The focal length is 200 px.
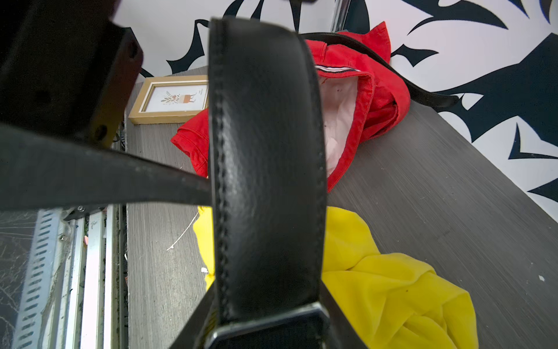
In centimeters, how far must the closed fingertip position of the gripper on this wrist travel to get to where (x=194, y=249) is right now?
27.0

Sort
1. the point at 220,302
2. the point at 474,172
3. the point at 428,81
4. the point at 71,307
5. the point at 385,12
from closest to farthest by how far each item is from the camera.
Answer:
the point at 220,302 → the point at 71,307 → the point at 474,172 → the point at 428,81 → the point at 385,12

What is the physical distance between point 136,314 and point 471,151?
675 mm

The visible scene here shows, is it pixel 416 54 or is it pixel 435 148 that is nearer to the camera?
pixel 435 148

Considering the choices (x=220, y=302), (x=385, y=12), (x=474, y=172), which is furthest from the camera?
(x=385, y=12)

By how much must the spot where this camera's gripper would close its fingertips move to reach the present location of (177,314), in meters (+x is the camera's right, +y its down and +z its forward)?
(-0.133, 0.136, 0.188)

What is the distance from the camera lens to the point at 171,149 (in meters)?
0.43

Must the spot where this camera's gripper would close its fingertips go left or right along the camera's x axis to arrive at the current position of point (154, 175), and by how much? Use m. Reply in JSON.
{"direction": "left", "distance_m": 0.037}

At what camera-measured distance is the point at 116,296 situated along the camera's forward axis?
0.30 m

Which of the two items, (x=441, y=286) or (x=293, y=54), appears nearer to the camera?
(x=293, y=54)

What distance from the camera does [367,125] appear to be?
39.2 cm

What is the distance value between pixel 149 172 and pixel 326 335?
77mm

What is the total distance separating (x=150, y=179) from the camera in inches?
2.45

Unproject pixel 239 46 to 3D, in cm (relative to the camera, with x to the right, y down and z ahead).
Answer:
(-0.9, -3.7, 6.0)

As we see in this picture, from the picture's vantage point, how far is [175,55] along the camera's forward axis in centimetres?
57.0

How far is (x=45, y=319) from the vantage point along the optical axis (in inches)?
11.31

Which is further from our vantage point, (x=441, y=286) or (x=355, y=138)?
(x=355, y=138)

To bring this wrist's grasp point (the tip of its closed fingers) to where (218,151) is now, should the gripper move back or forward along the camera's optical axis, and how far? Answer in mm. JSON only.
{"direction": "back", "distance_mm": 38}

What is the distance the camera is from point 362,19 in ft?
1.96

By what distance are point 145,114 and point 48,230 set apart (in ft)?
0.88

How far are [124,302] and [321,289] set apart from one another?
1.161 ft

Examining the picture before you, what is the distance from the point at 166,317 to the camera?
28.2 centimetres

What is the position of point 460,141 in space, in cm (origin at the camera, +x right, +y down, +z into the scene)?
(41.6, -7.0, 42.3)

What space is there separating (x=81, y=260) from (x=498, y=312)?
63.5 cm

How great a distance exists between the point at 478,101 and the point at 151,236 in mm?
680

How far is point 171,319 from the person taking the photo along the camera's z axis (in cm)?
28.1

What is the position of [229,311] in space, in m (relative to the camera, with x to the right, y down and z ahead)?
(-0.013, 0.040, 0.062)
